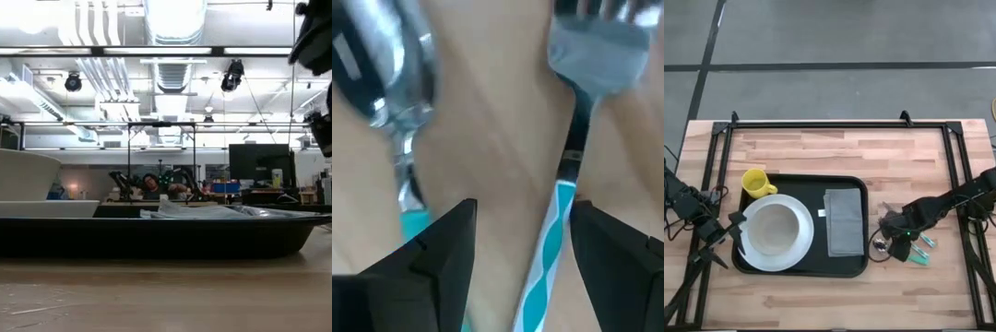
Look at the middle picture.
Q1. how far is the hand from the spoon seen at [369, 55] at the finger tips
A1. approximately 2.9 in

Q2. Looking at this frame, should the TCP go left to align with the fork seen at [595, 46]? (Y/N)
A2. N

